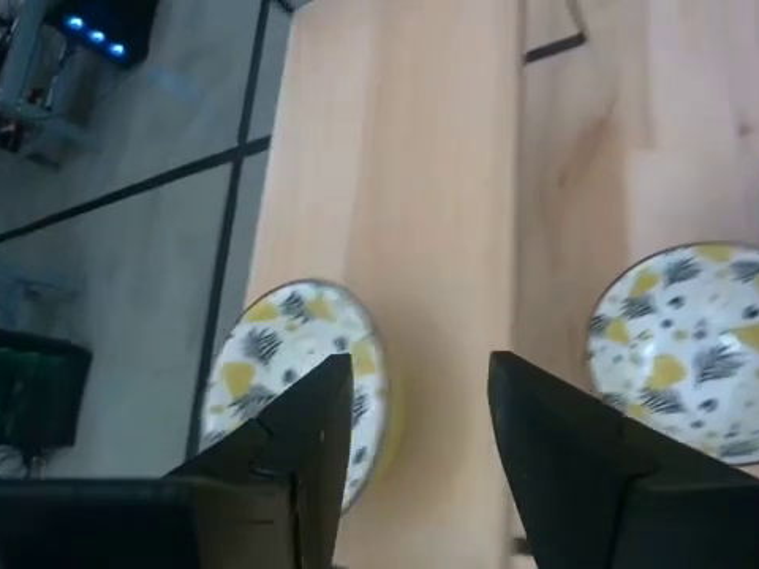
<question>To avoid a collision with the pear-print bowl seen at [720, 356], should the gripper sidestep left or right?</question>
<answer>left</answer>
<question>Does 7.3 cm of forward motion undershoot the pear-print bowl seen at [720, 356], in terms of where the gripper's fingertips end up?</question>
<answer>yes</answer>
